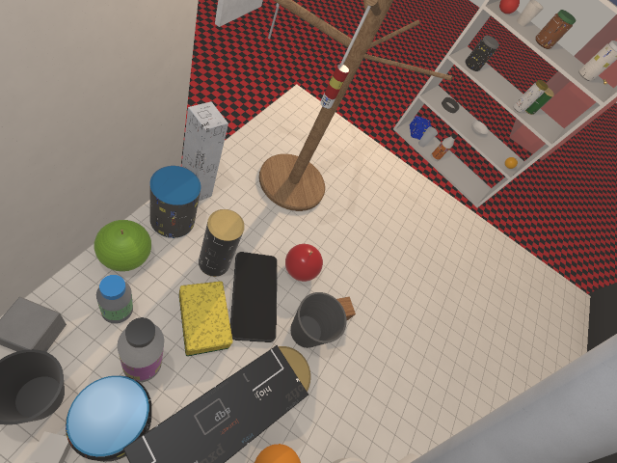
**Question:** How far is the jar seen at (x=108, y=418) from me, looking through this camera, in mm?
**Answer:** Roughly 416 mm.

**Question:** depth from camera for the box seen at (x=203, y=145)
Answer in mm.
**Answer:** Roughly 574 mm.

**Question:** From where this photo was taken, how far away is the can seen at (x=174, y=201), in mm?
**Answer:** Roughly 563 mm.

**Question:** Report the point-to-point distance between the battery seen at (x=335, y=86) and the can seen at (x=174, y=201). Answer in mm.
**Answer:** Roughly 294 mm.

